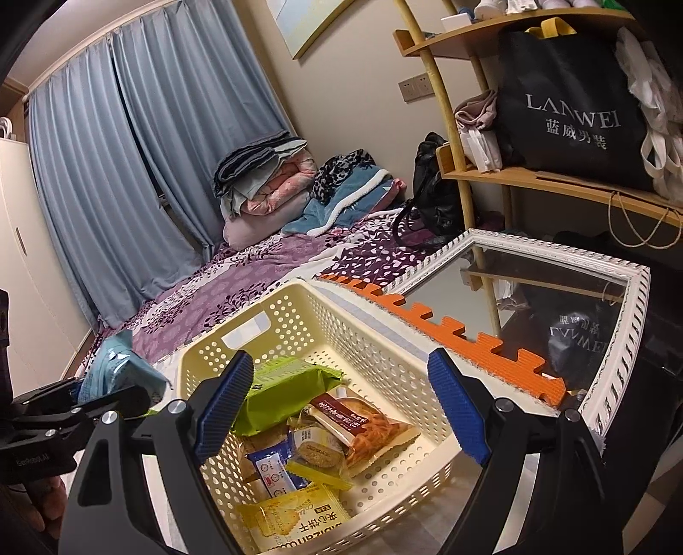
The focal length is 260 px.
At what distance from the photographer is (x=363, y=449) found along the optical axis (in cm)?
18.0

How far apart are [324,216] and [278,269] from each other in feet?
1.247

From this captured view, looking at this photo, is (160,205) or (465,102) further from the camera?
(160,205)

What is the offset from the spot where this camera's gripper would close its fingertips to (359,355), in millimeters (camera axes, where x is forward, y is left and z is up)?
(115, -16, -34)

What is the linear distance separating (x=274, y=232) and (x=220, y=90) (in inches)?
43.53

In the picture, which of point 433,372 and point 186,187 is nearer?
point 433,372

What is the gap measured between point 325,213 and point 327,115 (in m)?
0.625

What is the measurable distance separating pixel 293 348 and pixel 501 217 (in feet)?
2.492

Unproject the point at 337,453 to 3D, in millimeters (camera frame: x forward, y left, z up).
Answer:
(172, 3, -133)

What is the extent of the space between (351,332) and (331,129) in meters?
1.422

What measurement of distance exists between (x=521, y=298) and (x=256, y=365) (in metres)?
0.383

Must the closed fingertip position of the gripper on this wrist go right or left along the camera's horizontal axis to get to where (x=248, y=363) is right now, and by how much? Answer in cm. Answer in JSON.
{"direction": "left", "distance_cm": 4.2}

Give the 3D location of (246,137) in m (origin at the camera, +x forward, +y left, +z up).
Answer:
(1.518, 0.645, 0.986)

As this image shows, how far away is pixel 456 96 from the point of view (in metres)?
0.633

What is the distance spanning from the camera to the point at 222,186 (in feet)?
3.954

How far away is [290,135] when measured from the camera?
1262mm

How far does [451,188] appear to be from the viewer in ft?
2.162

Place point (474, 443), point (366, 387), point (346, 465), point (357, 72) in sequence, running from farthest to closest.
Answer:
point (357, 72)
point (366, 387)
point (346, 465)
point (474, 443)

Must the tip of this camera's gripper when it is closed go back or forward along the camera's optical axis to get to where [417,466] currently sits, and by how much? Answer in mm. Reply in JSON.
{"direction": "back", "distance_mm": 30}

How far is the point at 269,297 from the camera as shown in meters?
0.330

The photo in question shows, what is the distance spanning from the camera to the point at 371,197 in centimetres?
113.5

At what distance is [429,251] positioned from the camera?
27.84 inches

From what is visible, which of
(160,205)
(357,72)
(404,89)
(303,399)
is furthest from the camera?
(160,205)

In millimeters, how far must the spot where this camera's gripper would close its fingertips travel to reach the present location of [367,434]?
109

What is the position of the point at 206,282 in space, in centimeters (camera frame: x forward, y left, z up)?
(119.4, 67.2, -0.6)

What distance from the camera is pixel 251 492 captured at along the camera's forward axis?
7.18 inches
